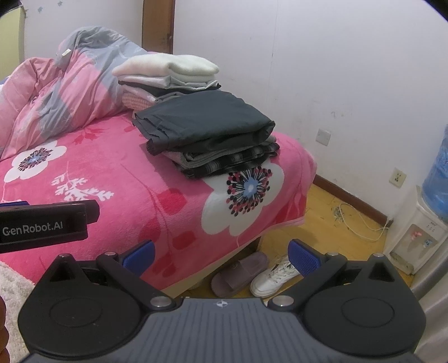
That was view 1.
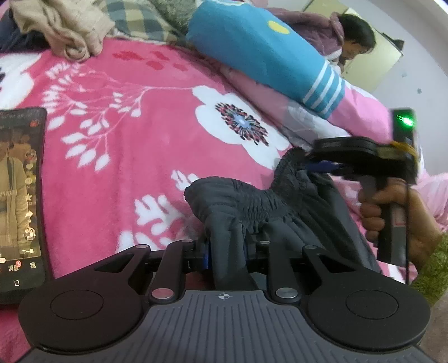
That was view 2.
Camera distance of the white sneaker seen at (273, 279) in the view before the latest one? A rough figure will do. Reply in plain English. Looking through the camera, the white sneaker seen at (273, 279) in the view before the latest one is about 0.68 m away.
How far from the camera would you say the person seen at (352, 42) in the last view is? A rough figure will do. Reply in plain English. The person seen at (352, 42) in the last view has a depth from the camera of 0.66 m.
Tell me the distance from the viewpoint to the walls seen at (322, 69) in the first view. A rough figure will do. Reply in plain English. The walls seen at (322, 69) in the first view lies at roughly 0.90 m from the camera.
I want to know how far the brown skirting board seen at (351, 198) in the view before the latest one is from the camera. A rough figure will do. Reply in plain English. Along the camera's viewing axis, the brown skirting board seen at (351, 198) in the view before the latest one is 1.06 m out.
